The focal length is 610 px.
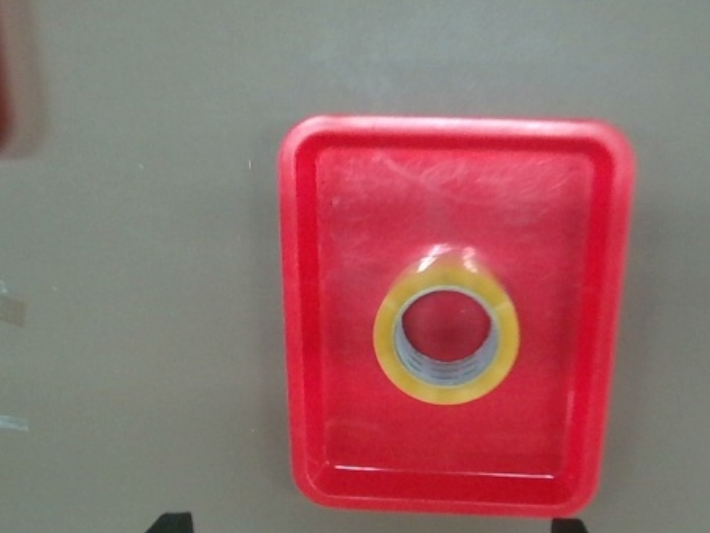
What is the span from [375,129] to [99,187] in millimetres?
239

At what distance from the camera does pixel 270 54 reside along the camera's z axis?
485mm

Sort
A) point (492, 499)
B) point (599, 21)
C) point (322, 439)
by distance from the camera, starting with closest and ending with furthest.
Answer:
1. point (599, 21)
2. point (492, 499)
3. point (322, 439)

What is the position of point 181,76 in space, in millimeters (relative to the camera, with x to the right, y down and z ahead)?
(-134, -148, 500)

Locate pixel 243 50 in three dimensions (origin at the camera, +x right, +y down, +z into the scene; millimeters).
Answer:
(-84, -165, 488)

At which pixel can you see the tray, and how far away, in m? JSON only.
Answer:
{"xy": [306, 326], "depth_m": 0.505}

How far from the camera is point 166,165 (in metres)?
0.517

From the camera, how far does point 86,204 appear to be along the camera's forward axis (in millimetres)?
535

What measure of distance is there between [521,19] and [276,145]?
0.210 metres

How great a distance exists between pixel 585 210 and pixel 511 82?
0.115 m

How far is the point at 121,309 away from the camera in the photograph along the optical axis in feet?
1.810

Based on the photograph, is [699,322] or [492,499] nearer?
[699,322]

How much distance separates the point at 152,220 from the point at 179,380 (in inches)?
5.67

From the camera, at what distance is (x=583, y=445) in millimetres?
490

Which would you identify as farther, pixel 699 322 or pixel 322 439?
pixel 322 439

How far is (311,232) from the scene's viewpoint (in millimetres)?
500

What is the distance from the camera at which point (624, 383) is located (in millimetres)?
497

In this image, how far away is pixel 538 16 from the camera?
1.474ft
